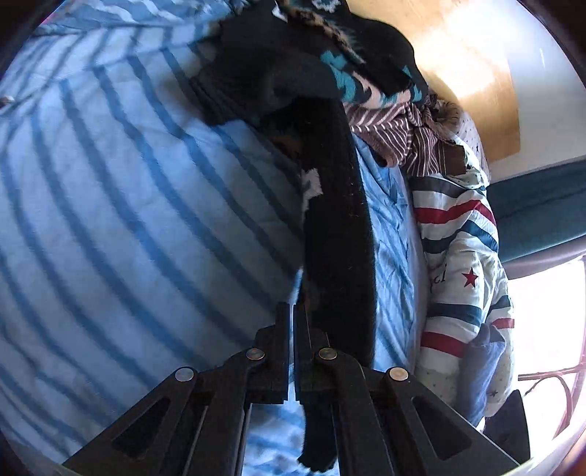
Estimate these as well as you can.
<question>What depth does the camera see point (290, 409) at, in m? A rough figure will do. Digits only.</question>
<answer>0.20</answer>
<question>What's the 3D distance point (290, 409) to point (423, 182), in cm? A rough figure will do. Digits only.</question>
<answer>49</answer>
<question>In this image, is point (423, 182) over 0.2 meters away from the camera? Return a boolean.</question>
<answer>true</answer>
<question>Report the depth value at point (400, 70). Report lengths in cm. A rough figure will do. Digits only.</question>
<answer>25</answer>
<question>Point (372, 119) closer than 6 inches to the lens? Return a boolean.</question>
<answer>false</answer>
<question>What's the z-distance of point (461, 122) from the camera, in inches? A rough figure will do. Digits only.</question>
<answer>17</answer>
